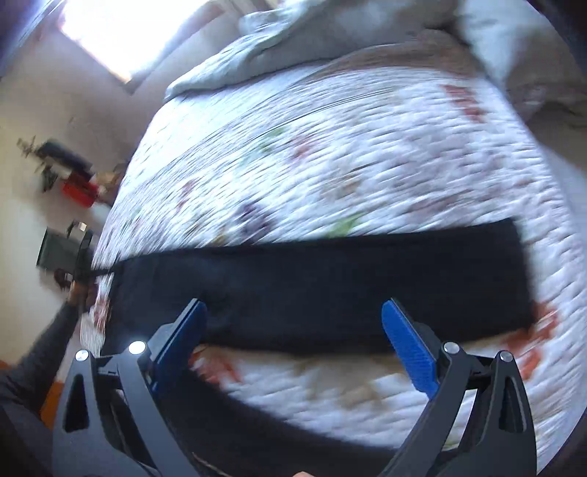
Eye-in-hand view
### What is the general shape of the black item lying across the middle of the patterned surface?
Long and roughly rectangular

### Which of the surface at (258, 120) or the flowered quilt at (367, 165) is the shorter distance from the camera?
The flowered quilt at (367, 165).

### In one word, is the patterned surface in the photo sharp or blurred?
Blurred

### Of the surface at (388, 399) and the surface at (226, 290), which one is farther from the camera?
The surface at (226, 290).

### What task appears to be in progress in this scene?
Folding or arranging fabric

